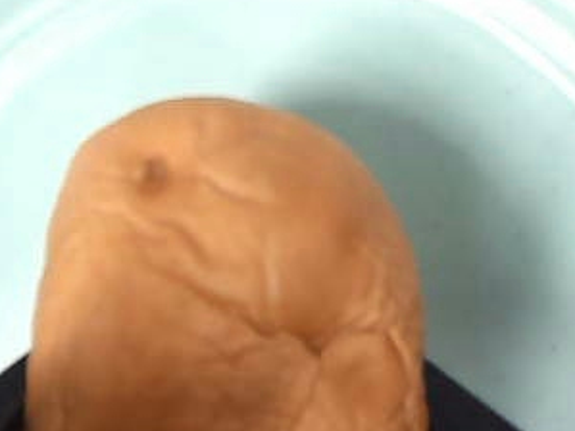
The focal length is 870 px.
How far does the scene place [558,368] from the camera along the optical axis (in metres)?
0.147

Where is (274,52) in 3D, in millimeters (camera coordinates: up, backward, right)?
(30, -159, -2)

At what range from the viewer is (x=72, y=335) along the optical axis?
9.5cm

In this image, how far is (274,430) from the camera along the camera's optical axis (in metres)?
0.090

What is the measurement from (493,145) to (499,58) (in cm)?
1.5

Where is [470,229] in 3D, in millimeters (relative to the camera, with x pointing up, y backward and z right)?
(-2, -152, 31)

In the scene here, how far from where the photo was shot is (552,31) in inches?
5.82

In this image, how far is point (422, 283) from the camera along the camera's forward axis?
0.501 ft

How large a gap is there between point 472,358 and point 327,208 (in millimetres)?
60

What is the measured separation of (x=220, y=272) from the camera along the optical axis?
0.095 m

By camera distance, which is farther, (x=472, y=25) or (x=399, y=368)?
(x=472, y=25)

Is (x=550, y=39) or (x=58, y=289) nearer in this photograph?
(x=58, y=289)

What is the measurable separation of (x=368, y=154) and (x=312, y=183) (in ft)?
0.176

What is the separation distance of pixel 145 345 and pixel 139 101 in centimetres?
8.0

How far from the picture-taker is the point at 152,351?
0.091m

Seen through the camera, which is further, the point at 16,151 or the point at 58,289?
the point at 16,151

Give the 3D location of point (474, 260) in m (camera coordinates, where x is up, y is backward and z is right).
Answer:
(-0.008, -0.151, 0.031)

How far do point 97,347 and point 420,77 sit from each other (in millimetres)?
85

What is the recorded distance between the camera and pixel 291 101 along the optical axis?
0.519 feet

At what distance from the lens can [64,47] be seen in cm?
16.4

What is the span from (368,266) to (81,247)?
0.033m
